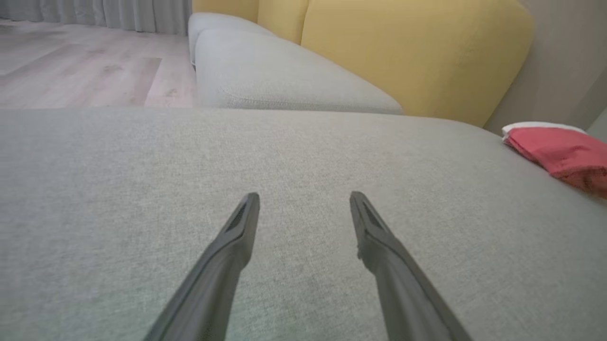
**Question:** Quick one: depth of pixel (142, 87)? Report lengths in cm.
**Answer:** 129.7 centimetres, roughly.

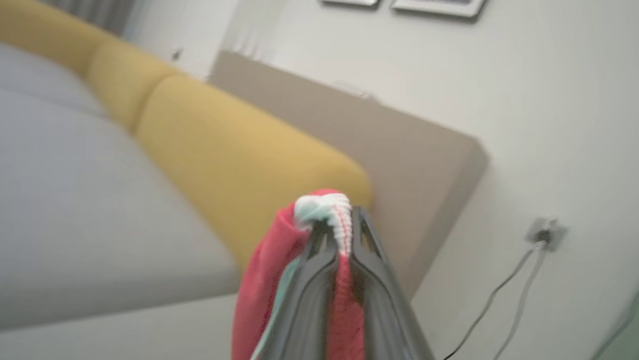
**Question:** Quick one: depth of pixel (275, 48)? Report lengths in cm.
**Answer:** 181.4 centimetres, roughly.

